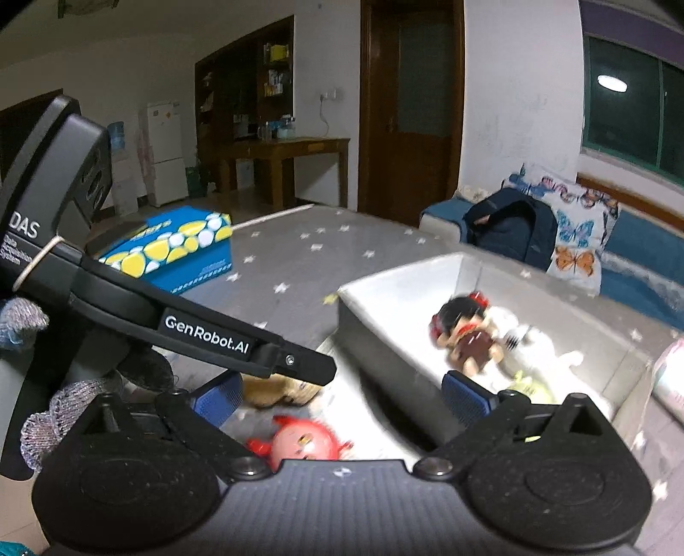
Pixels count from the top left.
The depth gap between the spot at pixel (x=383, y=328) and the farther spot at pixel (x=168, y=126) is 3.08 m.
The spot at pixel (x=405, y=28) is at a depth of 1.82 m.
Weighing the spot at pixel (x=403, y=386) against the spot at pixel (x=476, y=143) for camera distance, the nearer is the spot at pixel (x=403, y=386).
